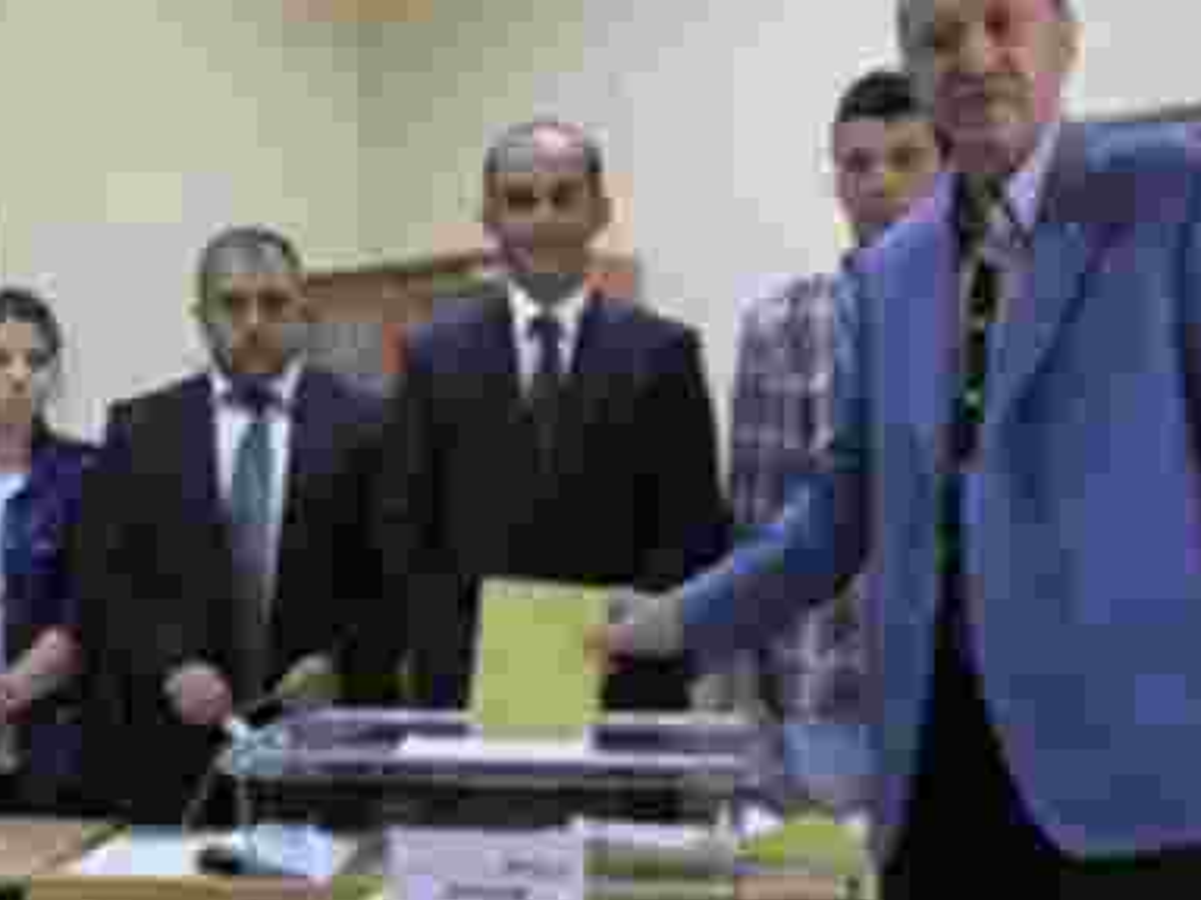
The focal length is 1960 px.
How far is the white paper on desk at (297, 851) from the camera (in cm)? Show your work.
Endpoints: (238, 838), (355, 856)
Physical span ≈ 15.1 cm
Span in the image = √((355 − 238)² + (856 − 838)²) = 118 px
Depth = focal length × physical span ÷ span in the image = 1960 × 15.1 ÷ 118 = 250.8 cm
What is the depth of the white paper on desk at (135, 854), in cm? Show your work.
Endpoints: (65, 864), (207, 871)
Physical span ≈ 19.5 cm
Span in the image = √((207 − 65)² + (871 − 864)²) = 142 px
Depth = focal length × physical span ÷ span in the image = 1960 × 19.5 ÷ 142 = 269.2 cm
